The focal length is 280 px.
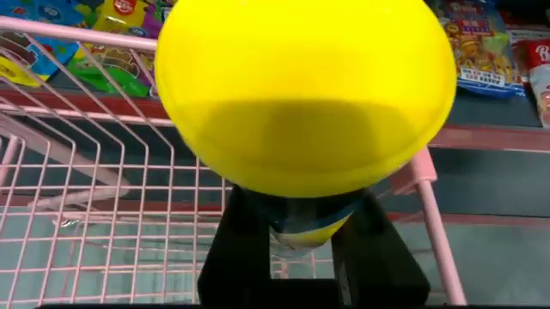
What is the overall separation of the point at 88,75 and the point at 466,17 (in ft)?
2.048

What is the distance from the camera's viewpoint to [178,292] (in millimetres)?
743

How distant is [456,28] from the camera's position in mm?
474

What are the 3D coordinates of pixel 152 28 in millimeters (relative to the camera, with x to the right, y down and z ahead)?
(-200, -213, 451)

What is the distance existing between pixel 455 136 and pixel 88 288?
0.922m

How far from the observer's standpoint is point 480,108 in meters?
0.457

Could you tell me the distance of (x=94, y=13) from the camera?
1.465ft

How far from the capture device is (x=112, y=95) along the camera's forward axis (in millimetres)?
403

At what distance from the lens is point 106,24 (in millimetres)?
441

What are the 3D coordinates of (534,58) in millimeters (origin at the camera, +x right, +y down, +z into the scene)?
(435, -171, 472)

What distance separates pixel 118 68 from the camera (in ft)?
1.341

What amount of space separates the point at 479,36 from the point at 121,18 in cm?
59.9

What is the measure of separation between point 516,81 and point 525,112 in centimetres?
5.8

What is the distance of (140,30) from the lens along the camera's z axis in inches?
17.52

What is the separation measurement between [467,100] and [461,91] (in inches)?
0.72

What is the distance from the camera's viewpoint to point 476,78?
17.47 inches

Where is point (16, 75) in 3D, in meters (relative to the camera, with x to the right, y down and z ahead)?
(-0.348, -0.114, 0.372)

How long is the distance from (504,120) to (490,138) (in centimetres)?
4.0
